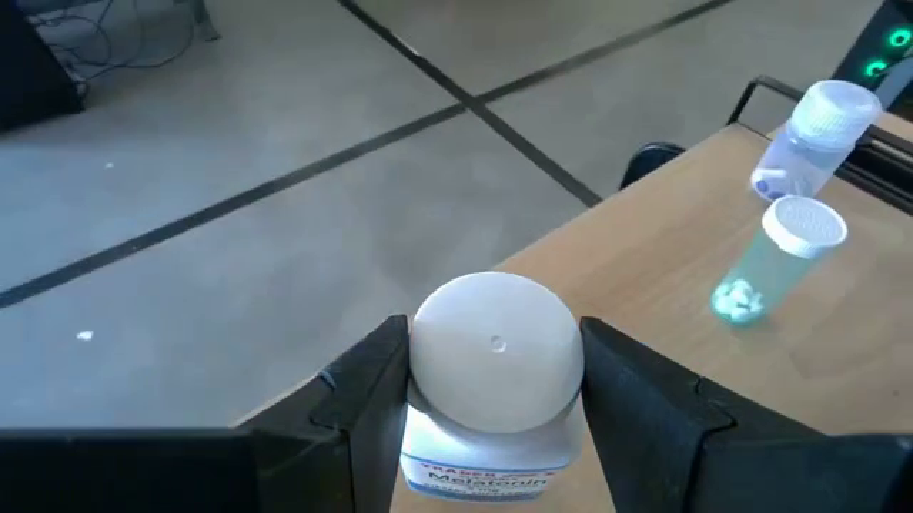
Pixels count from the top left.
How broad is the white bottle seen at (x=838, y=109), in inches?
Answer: 1.3 in
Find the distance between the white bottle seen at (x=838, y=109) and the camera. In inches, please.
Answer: 8.5 in
